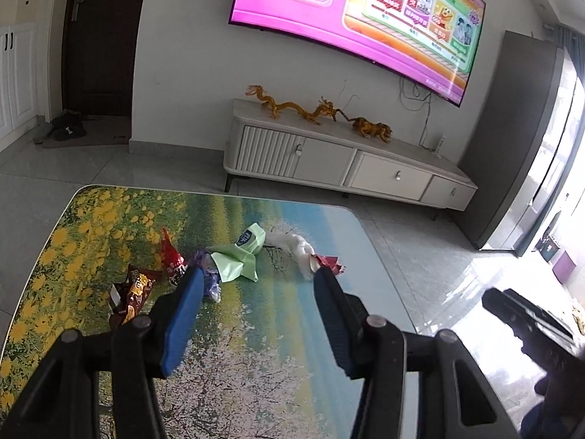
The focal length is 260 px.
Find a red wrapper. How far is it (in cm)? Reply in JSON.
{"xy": [174, 266], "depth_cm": 30.9}
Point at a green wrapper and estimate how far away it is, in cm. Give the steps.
Location: (235, 259)
Endpoints: (236, 242), (256, 281)
Span in pixels = sqrt((256 - 236)^2 + (281 - 242)^2) = 44 px
Real span ≈ 6.1 cm
Distance from the camera = focal length * real span / span in pixels = 260 * 6.1 / 44 = 36.0 cm
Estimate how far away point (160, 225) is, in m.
0.397
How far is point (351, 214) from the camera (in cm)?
53.7
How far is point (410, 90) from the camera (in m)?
1.303
